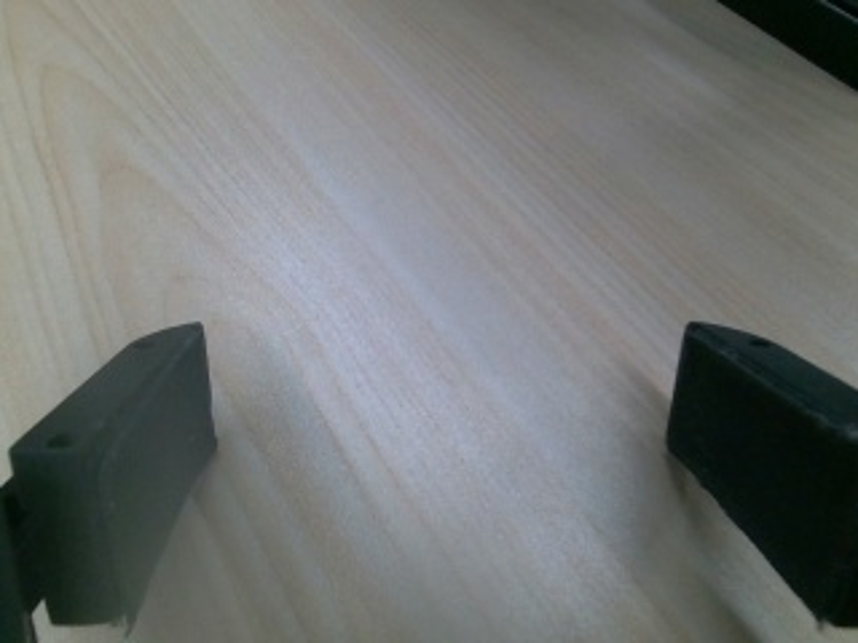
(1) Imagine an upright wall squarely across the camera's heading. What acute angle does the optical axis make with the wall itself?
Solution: 29 degrees
